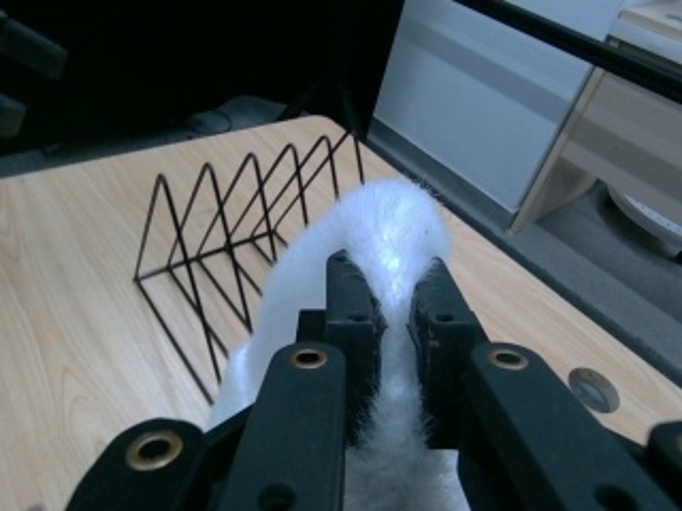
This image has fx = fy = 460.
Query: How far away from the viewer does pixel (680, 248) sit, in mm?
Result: 1621
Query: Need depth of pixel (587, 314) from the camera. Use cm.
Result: 139
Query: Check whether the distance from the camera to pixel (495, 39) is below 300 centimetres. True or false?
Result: true
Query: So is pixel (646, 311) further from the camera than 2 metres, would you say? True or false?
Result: false
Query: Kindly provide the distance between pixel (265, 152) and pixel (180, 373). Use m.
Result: 0.36
